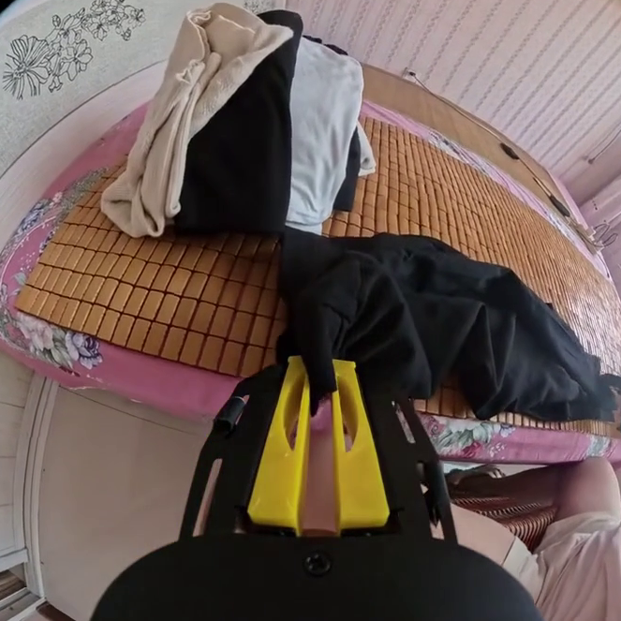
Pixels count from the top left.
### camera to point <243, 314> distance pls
Around 13.6 inches

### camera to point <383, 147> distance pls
Around 26.1 inches

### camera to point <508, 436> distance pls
Around 13.8 inches

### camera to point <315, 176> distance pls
Around 13.6 inches

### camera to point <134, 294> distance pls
Around 12.8 inches

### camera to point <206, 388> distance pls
Around 12.0 inches

